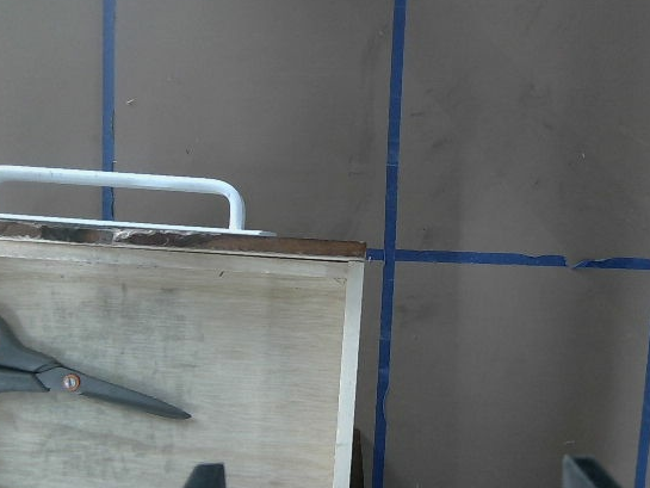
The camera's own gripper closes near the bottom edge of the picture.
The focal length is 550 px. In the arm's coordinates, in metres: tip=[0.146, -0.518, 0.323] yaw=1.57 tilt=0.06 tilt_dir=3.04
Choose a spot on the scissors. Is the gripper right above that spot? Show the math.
Scissors: at (1, 364)
Spot straight below the gripper: (364, 321)
Offset right in the image ≈ -0.239 m
Offset up in the image ≈ -0.007 m
Image right, in the arm's axes = (cos(yaw), sin(yaw)) = (cos(1.57), sin(1.57)) = (0.001, 1.000)
Image up, in the arm's axes = (-sin(yaw), cos(yaw)) = (-1.000, 0.001)
Move = offset right × image right + offset up × image up = -0.239 × (0.001, 1.000) + (-0.007) × (-1.000, 0.001) = (0.007, -0.239) m
Goal = tip + move = (0.146, -0.518) + (0.007, -0.239) = (0.153, -0.757) m
Length of the move = √(0.007² + (-0.239)²) = 0.239 m
Lined up (within 0.02 m)? 0.239 ≥ 0.02, so no
